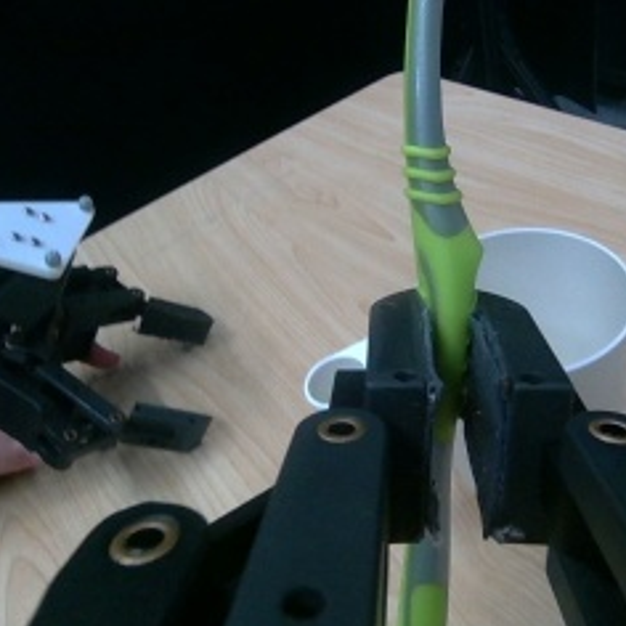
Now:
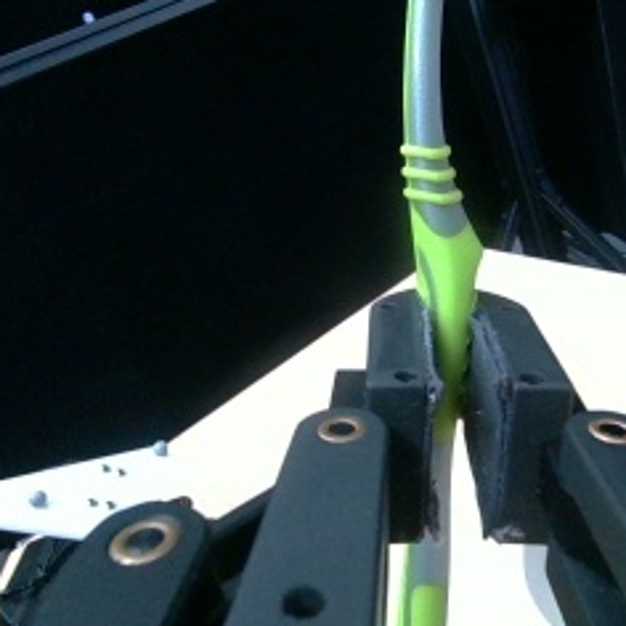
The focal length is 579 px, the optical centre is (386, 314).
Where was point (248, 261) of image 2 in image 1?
[183, 75]
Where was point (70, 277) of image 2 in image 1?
out of view
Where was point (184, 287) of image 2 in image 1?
[111, 95]
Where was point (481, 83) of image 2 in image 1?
out of view
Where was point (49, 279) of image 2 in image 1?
out of view
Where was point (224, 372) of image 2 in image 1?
[154, 194]
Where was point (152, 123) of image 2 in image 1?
out of view
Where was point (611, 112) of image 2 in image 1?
out of view
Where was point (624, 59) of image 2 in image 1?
out of view
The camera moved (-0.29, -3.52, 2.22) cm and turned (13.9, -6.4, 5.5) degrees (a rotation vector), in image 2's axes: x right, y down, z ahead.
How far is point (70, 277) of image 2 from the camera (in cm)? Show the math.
Same point in image 1: out of view, so can't triangulate
Depth ≈ 103.9 cm
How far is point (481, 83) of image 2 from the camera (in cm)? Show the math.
Same point in image 1: out of view, so can't triangulate
Depth ≈ 128.2 cm
